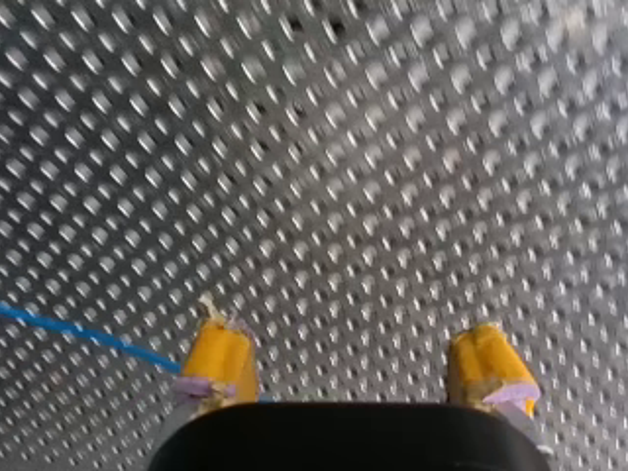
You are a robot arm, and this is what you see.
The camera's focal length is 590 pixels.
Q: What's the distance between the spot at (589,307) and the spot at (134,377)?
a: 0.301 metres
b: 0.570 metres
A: a
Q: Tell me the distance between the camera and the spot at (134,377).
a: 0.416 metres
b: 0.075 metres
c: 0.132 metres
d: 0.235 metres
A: a
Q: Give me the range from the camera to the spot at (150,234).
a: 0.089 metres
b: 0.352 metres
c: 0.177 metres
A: b
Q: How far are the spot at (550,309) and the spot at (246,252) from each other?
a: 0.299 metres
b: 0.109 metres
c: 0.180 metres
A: c
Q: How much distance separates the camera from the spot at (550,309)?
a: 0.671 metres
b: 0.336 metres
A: b
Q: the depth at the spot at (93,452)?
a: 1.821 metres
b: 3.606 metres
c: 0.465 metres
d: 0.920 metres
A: c
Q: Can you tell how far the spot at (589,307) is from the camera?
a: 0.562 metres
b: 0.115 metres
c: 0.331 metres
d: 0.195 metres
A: c
